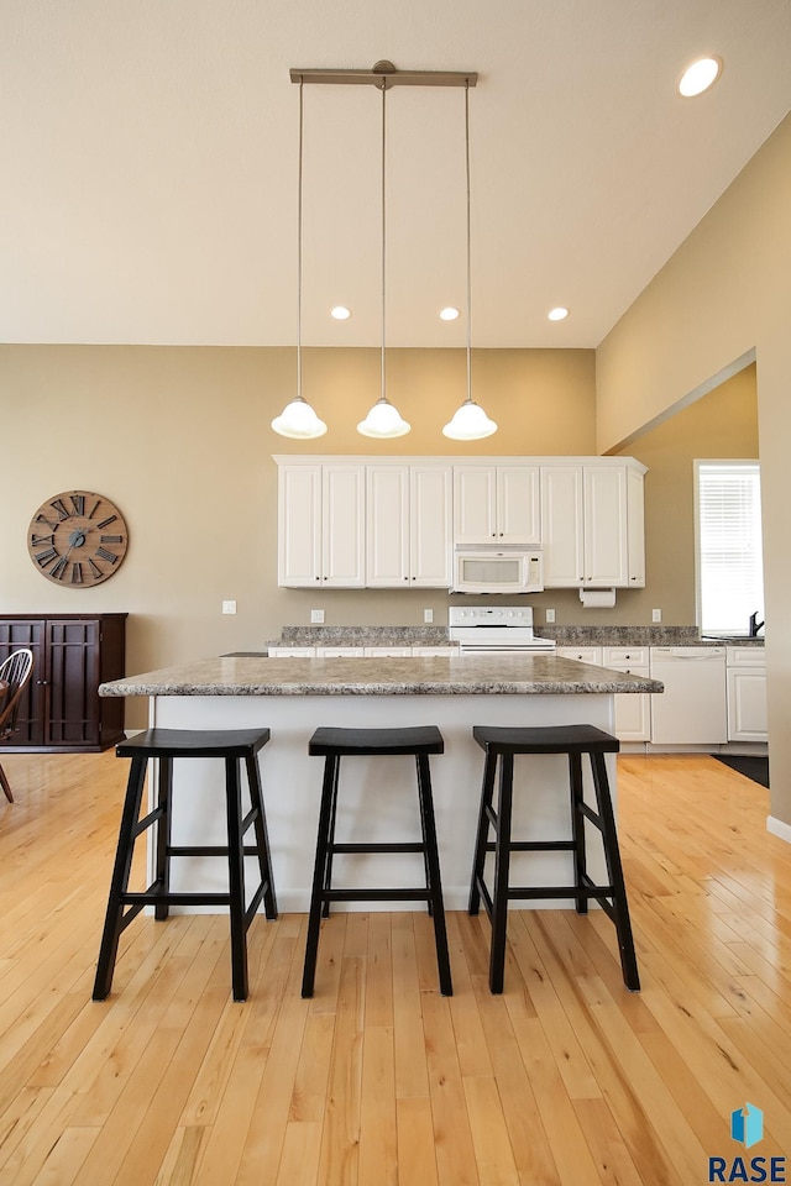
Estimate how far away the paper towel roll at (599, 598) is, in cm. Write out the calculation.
Opposite edges: (579, 598), (616, 598)
Physical span ~ 30.7 cm
Span in the image = 616 - 579 = 37 px
Focal length ~ 580 px
Depth = focal length * physical span / span in the image = 580 * 30.7 / 37 = 481.2 cm
